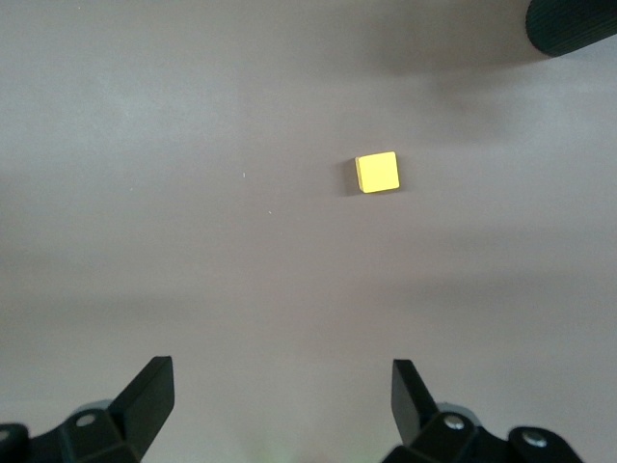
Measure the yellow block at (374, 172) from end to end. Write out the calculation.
Actual size: about 5.2 cm
Edges: (358, 175), (396, 169)
Size in the image = sqrt((396 - 358)^2 + (175 - 169)^2) = 38 px
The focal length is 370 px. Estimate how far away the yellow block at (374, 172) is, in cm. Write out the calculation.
Depth = focal length * actual size / size in the image = 370 * 5.2 / 38 = 50.6 cm
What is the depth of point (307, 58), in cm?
52.4
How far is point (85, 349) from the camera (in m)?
0.619
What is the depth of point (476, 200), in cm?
56.1
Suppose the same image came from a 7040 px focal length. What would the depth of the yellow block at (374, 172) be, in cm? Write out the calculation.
Depth = focal length * actual size / size in the image = 7040 * 5.2 / 38 = 963.4 cm
